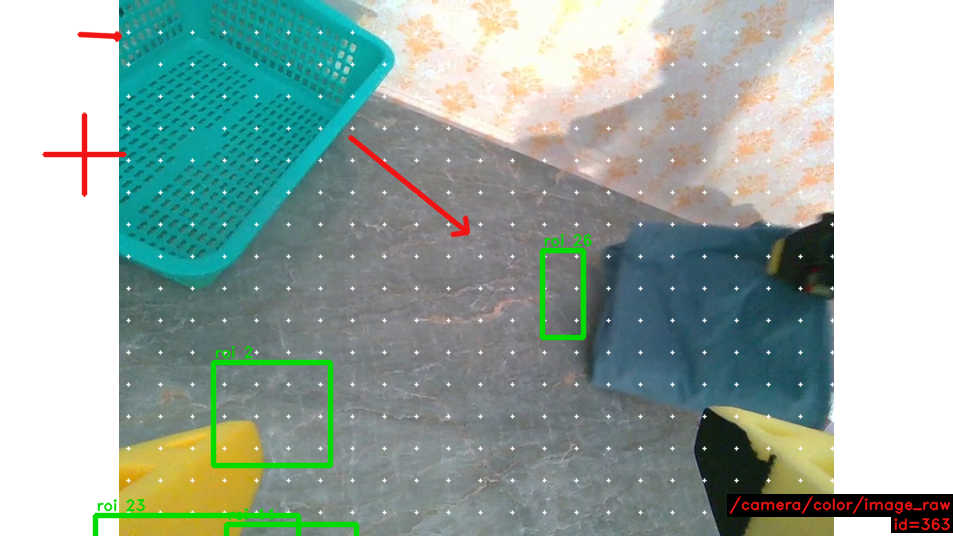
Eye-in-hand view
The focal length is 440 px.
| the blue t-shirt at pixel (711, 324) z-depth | 18 inches. |
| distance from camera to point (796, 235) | 16 inches. |
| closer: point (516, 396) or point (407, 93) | Point (516, 396). |
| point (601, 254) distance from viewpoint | 25 inches. |
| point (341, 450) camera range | 14 inches. |
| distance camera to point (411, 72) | 23 inches. |
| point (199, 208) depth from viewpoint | 16 inches. |
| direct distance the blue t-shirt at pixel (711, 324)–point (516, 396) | 9 inches. |
